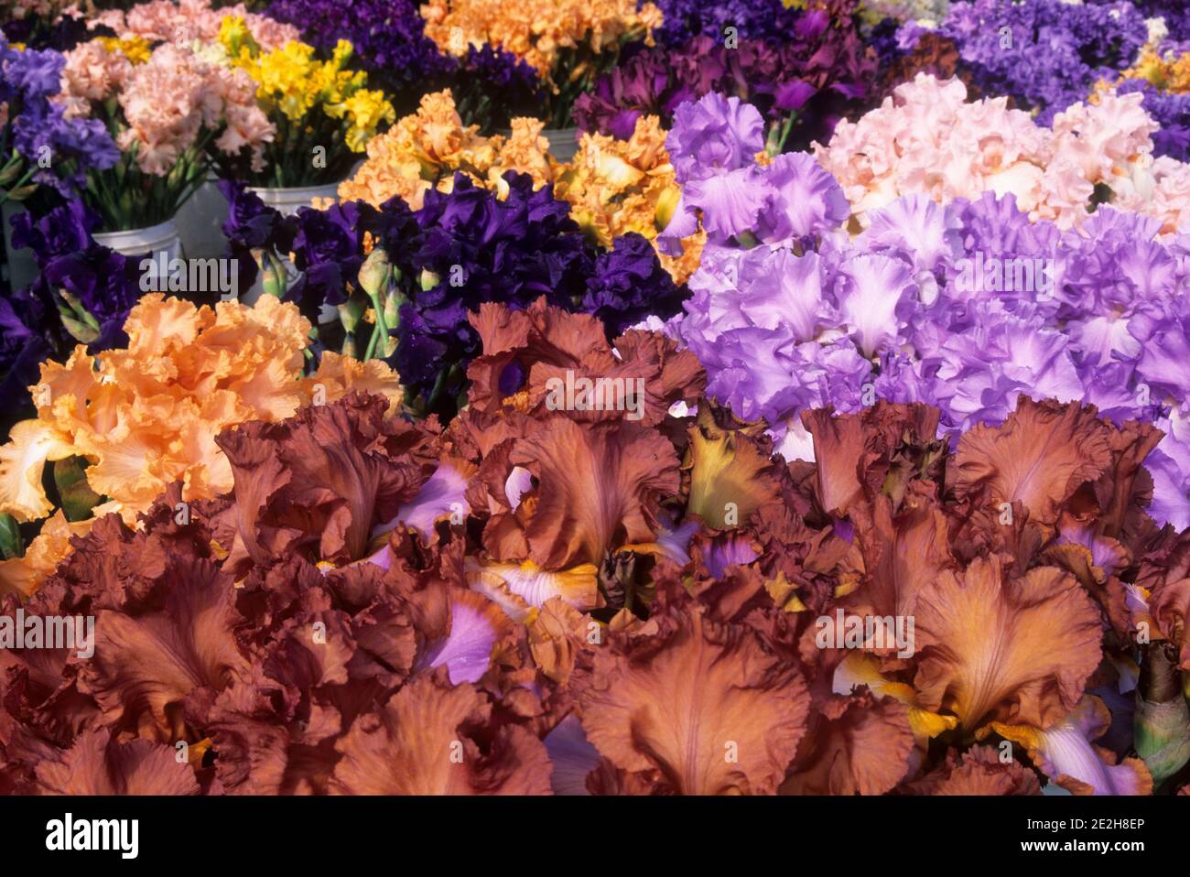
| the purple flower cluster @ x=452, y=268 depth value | 1.56 meters |
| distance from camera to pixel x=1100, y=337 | 1.45 meters |
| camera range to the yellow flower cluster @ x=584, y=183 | 1.87 meters |
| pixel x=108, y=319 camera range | 1.52 meters |
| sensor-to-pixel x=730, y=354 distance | 1.40 meters |
